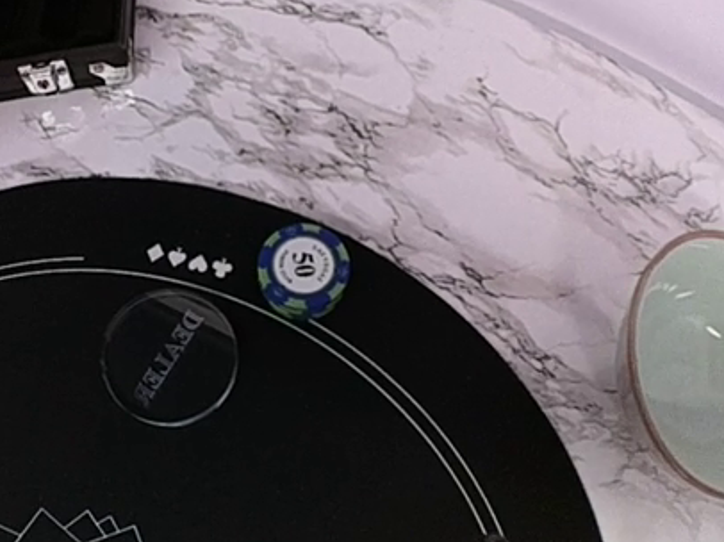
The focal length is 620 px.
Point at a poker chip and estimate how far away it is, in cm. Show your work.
Pixel: (302, 264)
Edge pixels: (304, 223), (304, 320)
Span in the image = 320 - 223 = 97 px
True span ≈ 4.3 cm
Depth = focal length × true span / span in the image = 620 × 4.3 / 97 = 27.5 cm
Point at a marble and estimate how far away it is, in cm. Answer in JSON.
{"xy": [318, 81], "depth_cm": 33.4}
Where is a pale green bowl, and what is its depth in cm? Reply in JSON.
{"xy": [721, 353], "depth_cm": 24.4}
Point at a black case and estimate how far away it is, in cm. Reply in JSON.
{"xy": [56, 32], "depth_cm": 32.2}
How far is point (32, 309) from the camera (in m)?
0.276
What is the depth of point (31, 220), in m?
0.294
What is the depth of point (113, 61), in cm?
31.1
